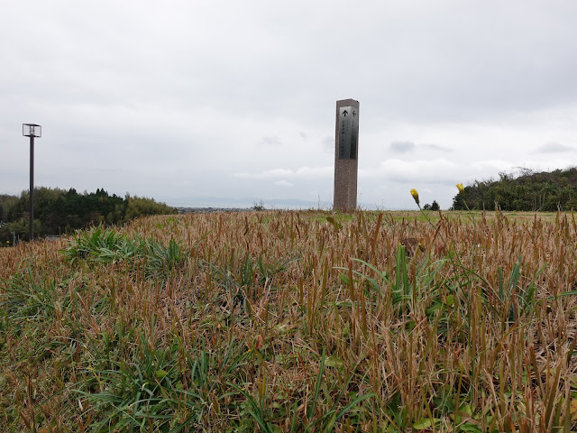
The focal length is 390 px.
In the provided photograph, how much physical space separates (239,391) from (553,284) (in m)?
1.99

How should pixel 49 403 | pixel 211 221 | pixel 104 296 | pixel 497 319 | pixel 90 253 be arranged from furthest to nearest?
pixel 211 221
pixel 90 253
pixel 104 296
pixel 49 403
pixel 497 319

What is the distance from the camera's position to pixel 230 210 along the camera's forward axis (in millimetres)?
9852

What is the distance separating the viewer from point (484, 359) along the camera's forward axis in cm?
182

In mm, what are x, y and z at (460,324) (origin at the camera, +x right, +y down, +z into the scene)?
(914, 573, 2088)

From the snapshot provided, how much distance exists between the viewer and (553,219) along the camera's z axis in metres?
6.80

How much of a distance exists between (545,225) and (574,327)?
2.95 metres

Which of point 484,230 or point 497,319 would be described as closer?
point 497,319

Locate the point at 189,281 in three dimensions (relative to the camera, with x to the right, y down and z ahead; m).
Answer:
(-0.84, 0.56, 3.34)

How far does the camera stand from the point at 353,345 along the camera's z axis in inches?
82.5

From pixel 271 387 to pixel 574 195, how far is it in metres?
15.6

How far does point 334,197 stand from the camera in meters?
11.7

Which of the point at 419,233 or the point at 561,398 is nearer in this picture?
the point at 561,398

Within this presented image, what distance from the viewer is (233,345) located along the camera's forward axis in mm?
2480

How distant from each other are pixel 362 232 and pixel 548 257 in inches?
57.9

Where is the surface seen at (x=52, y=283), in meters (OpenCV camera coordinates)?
(-2.33, 0.66, 3.88)

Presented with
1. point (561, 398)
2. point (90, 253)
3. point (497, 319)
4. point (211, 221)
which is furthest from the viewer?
point (211, 221)

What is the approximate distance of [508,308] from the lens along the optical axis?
2.18m

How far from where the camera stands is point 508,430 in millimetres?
1553

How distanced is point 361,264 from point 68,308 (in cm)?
260

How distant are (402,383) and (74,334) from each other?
8.62 feet

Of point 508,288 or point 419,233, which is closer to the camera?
point 508,288

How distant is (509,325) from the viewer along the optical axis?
2.21 metres
